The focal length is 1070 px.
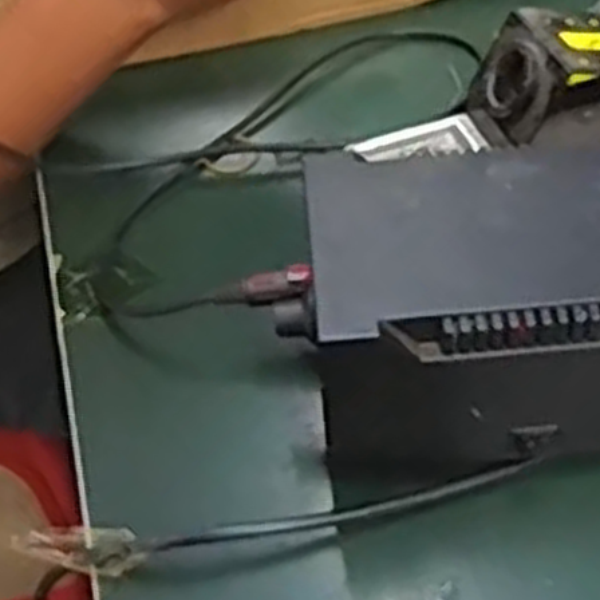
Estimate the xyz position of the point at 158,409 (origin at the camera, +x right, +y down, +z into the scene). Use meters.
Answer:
(-0.064, 0.050, 0.488)

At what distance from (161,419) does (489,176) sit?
0.182 meters

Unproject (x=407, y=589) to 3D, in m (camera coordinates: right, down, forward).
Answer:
(0.042, 0.113, 0.409)

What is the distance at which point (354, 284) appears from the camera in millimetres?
402

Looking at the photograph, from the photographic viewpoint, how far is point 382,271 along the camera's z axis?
0.407 metres

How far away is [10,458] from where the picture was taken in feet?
3.178

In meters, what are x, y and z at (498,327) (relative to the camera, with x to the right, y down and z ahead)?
(0.073, 0.010, 0.386)

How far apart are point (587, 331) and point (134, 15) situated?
32.4 cm

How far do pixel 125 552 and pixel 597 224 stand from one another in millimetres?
228

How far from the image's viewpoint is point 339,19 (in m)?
0.706

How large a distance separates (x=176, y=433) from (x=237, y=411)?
1.15 inches

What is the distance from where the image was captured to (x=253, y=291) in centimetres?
48.2

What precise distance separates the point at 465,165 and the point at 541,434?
0.380 ft

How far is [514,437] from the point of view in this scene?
0.424 m

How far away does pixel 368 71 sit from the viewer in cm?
66.9

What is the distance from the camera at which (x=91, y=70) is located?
1.976 feet

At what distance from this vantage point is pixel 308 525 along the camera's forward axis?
1.408 feet
